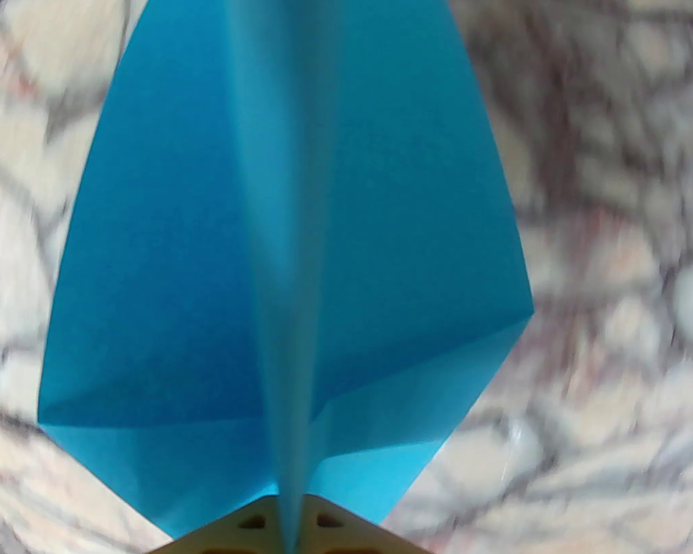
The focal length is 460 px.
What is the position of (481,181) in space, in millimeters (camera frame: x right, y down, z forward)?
(27, -18, 85)

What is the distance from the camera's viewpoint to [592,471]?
0.512 feet

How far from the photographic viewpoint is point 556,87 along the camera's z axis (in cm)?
12.3

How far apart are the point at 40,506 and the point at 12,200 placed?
0.185 metres

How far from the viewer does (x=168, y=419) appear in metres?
0.075

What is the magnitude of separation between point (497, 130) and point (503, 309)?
6.8 centimetres

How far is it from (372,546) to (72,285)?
0.229 feet

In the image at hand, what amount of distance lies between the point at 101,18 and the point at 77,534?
0.270 metres

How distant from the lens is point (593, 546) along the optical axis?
168 mm

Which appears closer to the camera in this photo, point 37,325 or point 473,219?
point 473,219

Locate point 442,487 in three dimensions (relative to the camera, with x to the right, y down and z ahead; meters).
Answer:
(0.040, 0.082, 0.163)

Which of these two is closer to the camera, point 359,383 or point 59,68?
point 359,383

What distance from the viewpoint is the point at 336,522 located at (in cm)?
7.5

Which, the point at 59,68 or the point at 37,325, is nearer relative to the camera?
the point at 59,68

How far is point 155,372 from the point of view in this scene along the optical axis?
0.242 ft

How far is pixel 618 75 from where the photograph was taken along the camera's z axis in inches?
4.66

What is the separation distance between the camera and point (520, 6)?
0.383ft

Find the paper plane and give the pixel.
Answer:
(288, 218)
